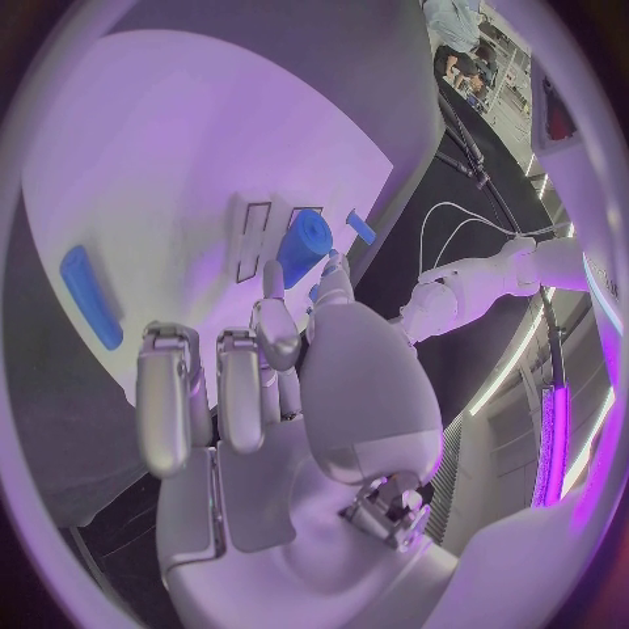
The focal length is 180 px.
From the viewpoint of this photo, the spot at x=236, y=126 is 68 mm away.
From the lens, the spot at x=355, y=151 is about 154 mm away.
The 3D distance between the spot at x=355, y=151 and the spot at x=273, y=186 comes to 107 mm.
